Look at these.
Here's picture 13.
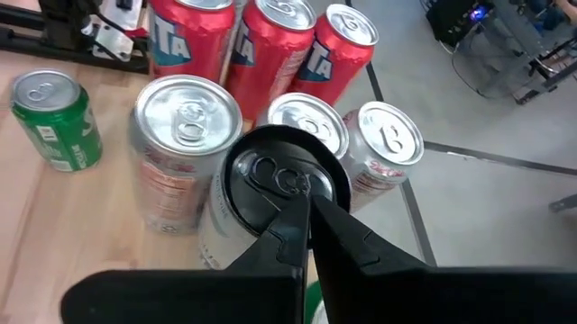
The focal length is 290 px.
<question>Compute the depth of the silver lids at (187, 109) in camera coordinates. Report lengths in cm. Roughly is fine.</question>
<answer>Maybe 16 cm.</answer>
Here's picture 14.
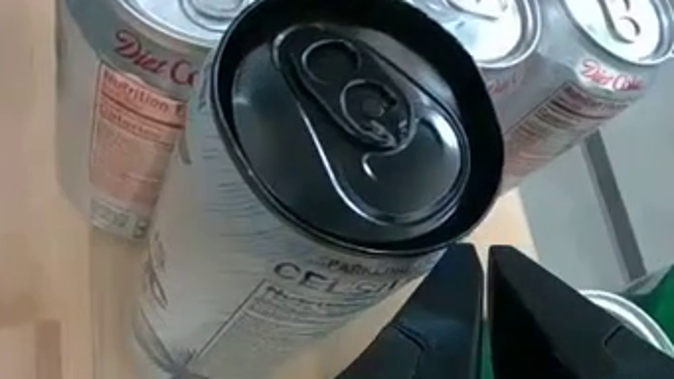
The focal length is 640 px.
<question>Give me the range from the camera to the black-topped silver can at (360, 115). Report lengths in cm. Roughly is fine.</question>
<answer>Roughly 11 cm from the viewpoint.</answer>
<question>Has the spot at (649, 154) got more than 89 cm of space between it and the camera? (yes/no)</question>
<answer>yes</answer>
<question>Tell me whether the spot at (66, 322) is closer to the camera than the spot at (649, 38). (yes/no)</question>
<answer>no</answer>
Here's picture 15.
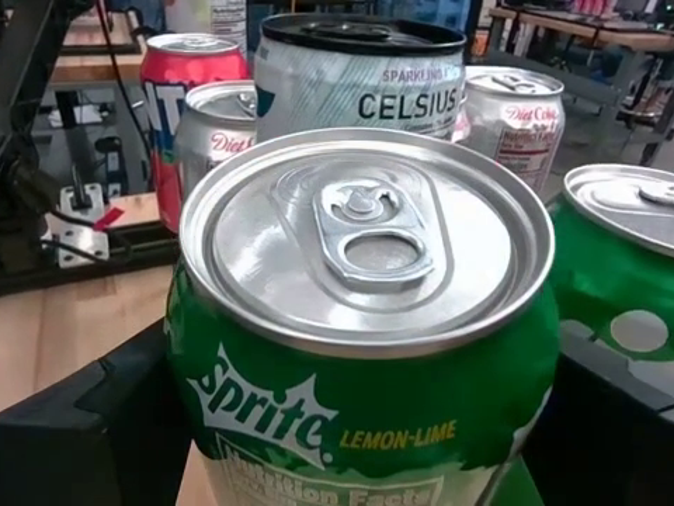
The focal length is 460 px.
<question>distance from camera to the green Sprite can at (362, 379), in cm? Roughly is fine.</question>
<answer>6 cm or so.</answer>
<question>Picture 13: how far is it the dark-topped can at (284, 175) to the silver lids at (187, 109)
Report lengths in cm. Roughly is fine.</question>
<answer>Best guess: 7 cm.</answer>
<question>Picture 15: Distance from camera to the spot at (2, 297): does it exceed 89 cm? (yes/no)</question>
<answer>no</answer>
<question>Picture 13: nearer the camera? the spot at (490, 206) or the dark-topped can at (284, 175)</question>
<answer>The dark-topped can at (284, 175) is closer.</answer>
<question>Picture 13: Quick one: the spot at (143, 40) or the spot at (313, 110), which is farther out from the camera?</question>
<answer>Looks like the spot at (143, 40).</answer>
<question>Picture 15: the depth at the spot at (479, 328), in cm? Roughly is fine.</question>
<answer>6 cm or so.</answer>
